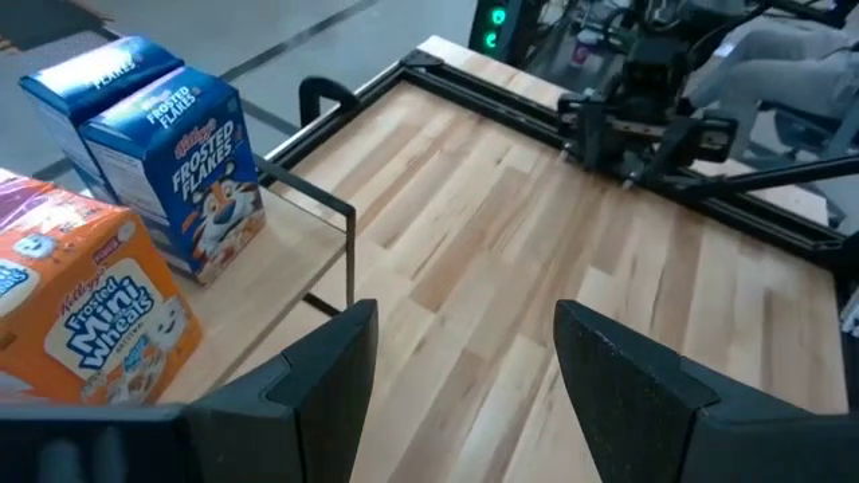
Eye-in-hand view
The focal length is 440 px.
gripper translation to the blue box at pixel [168, 142]:
15cm left, 3cm up, 13cm forward
fingertip plane to the orange box at pixel [99, 324]:
7cm
fingertip line-up move for the orange box at pixel [99, 324]:
16cm left, 4cm down
